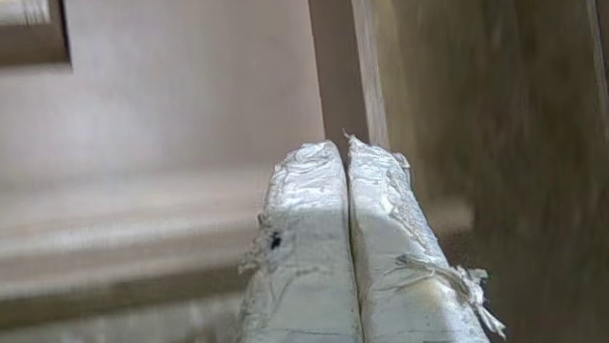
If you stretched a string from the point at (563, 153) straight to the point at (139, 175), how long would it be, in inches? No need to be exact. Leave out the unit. 15
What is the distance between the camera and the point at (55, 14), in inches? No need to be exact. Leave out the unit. 22
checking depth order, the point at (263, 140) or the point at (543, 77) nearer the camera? point at (543, 77)
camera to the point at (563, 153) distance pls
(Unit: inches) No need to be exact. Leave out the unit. 19
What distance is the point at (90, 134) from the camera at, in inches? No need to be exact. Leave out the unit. 23
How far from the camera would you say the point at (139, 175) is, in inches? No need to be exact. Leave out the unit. 24
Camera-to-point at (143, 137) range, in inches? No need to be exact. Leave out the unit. 24
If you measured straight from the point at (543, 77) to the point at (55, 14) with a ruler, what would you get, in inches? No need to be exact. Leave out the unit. 17
